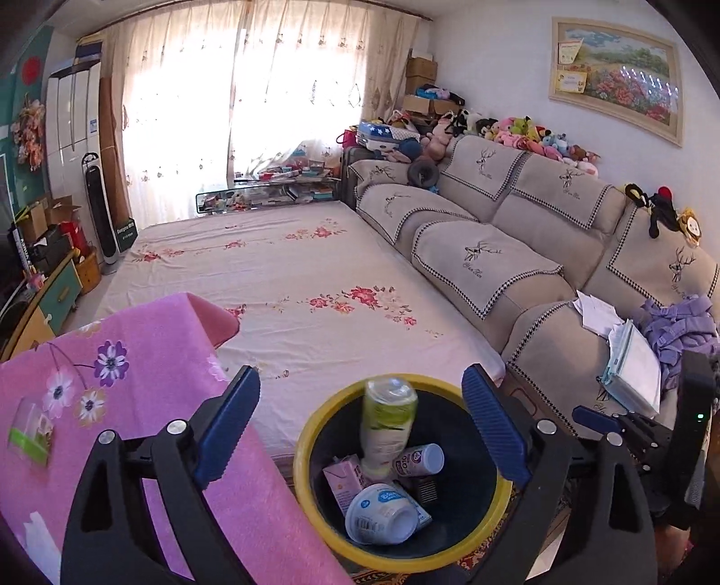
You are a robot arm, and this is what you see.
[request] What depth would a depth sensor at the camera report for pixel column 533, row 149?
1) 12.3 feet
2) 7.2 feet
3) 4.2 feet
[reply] 3
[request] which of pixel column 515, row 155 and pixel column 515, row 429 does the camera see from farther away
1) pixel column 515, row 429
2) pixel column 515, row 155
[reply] 2
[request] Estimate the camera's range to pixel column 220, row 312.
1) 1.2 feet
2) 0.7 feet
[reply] 1
